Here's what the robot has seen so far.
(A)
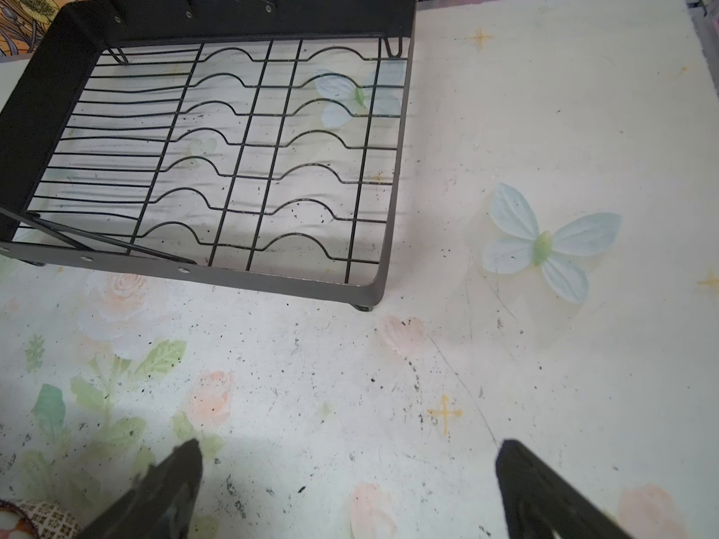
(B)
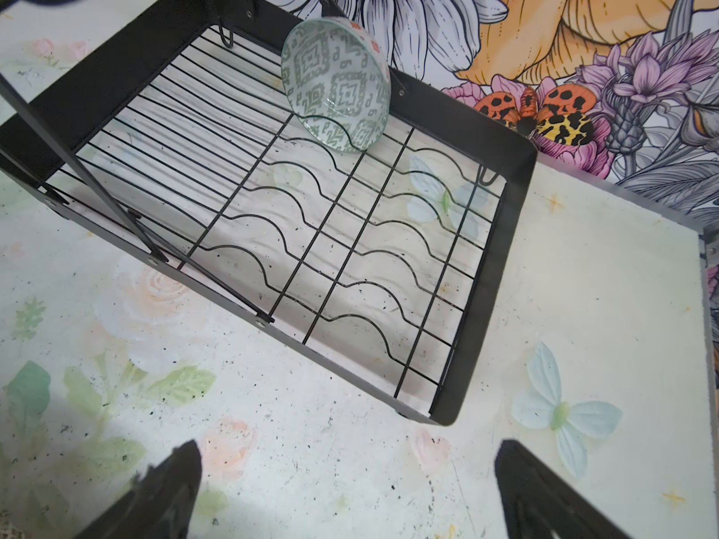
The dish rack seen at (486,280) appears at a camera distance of 28.0 centimetres.
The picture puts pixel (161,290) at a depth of 27.5 centimetres.
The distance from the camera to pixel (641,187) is 44.4 centimetres.
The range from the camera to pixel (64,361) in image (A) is 28.3 centimetres.
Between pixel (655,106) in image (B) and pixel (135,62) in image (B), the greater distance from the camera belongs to pixel (655,106) in image (B).
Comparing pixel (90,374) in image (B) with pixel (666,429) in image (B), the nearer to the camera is pixel (90,374) in image (B).
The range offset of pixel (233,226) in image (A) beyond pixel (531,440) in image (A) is 6.3 centimetres.
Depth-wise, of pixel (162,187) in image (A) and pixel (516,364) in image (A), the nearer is pixel (516,364) in image (A).
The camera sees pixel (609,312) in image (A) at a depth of 24.3 centimetres.
